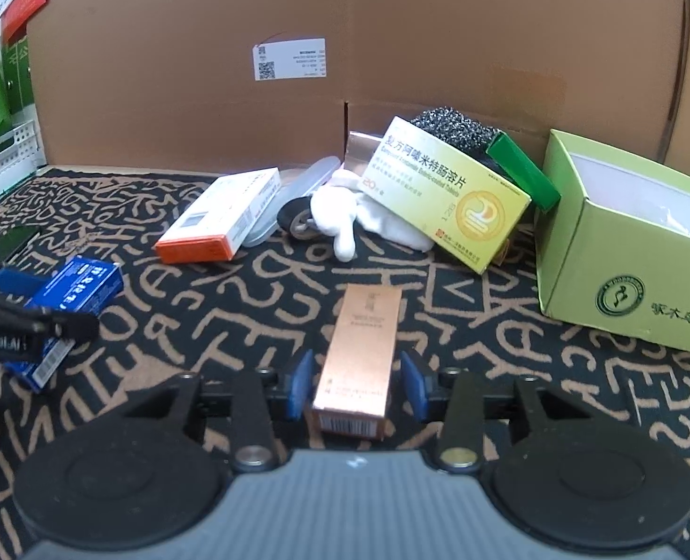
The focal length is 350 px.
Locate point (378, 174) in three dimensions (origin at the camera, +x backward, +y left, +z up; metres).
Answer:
(-0.270, -0.026, 0.084)

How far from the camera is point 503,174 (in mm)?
241

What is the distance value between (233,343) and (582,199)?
0.210m

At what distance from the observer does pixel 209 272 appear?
23.4 centimetres

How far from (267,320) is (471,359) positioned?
0.119 m

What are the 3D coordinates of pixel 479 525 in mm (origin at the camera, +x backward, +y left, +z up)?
(-42, -20, -38)

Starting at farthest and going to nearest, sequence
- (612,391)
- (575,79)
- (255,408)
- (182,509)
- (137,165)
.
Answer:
(137,165)
(575,79)
(612,391)
(255,408)
(182,509)

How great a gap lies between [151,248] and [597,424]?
11.83 inches

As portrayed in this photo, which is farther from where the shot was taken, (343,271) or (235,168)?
(235,168)

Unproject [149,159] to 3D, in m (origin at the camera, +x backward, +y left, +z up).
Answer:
(-0.447, 0.293, 0.179)

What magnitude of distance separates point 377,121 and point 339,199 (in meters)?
0.118

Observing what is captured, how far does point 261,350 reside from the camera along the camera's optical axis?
0.183 meters

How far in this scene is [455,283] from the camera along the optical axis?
0.758ft

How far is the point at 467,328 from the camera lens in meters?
0.200

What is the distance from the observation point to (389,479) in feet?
0.178

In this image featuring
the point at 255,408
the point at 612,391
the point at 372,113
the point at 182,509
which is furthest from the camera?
the point at 372,113

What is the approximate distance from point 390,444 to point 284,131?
1.107ft

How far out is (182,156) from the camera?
42.5 centimetres

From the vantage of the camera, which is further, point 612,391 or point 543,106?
point 543,106

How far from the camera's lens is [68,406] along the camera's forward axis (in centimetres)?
14.1

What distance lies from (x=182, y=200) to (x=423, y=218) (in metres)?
0.238

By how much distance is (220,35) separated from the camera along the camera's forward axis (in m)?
0.313

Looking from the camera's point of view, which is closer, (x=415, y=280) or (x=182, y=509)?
(x=182, y=509)
